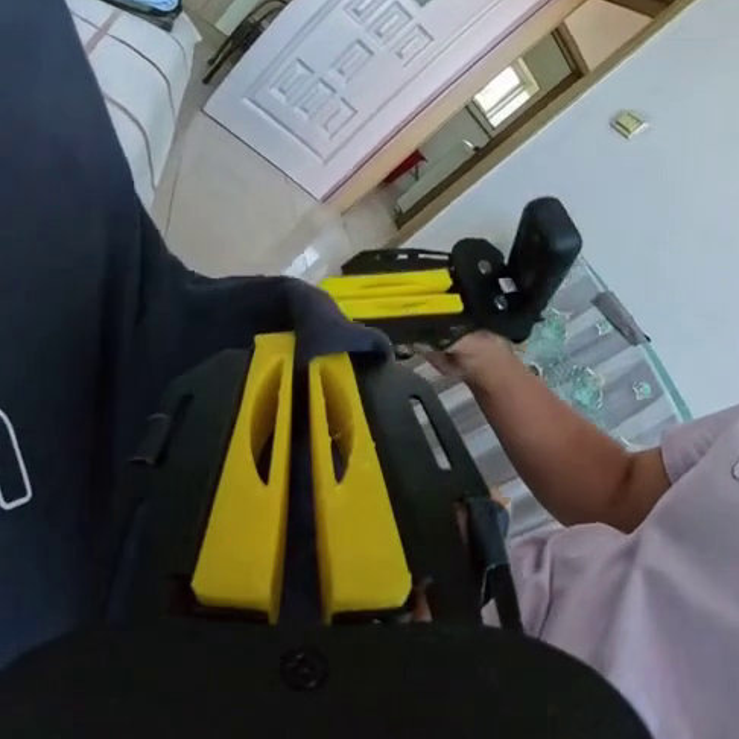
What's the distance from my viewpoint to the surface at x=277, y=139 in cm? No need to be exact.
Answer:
238cm
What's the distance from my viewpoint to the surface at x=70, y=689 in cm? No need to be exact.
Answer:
4cm
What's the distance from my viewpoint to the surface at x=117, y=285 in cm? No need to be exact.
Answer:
26cm
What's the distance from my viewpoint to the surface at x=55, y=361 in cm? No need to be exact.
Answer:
19cm
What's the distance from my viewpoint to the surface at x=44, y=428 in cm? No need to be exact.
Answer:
17cm
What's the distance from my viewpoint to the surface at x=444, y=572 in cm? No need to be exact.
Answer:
7cm
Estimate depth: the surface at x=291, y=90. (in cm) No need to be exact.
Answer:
216cm
